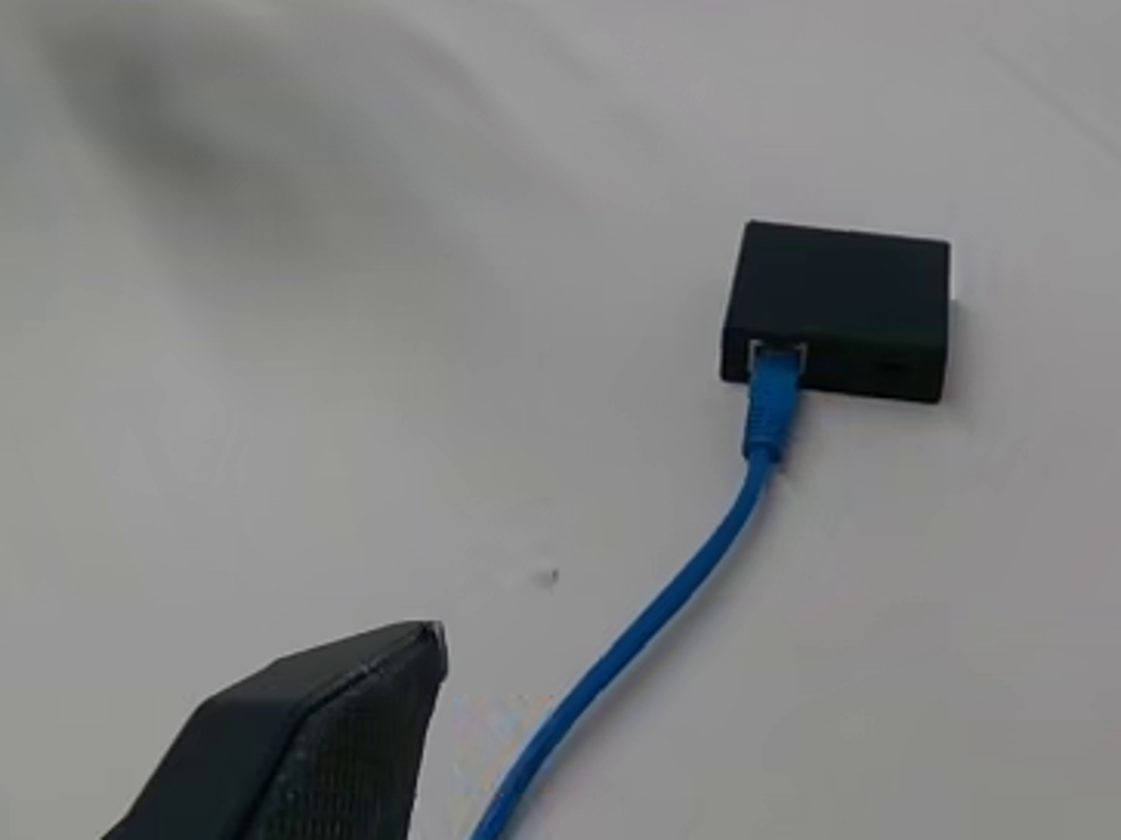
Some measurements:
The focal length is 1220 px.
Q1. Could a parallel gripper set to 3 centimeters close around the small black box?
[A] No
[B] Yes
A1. A

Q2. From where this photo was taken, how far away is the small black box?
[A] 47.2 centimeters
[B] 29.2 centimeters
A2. B

